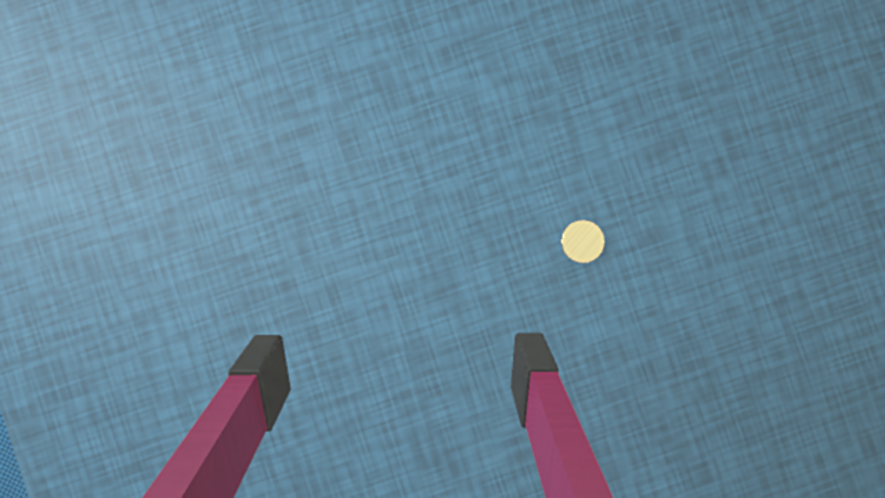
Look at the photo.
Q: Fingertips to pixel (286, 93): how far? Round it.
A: approximately 15 centimetres
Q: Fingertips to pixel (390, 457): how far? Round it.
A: approximately 10 centimetres
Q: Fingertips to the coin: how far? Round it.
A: approximately 12 centimetres
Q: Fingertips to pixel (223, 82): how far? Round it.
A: approximately 17 centimetres
